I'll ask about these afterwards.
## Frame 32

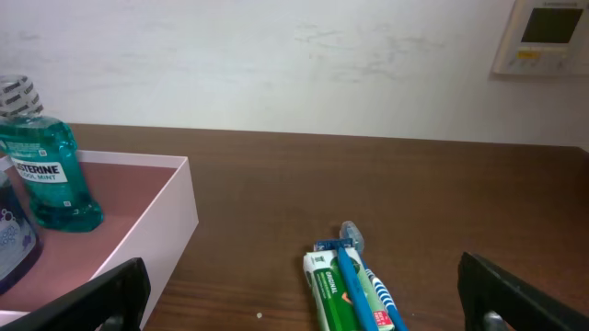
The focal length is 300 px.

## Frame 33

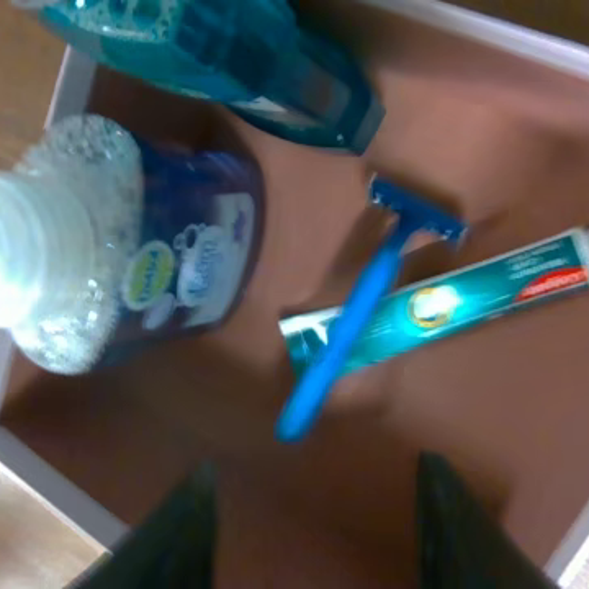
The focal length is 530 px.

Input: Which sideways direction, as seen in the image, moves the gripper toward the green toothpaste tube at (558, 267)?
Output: right
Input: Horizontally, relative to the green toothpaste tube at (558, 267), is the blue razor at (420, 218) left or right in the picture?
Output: left
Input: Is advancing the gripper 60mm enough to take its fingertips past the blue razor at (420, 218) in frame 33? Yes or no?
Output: no
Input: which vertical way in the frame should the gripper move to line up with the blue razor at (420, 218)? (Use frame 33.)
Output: up
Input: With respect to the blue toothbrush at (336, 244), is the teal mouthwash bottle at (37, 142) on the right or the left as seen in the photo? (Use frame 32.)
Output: left
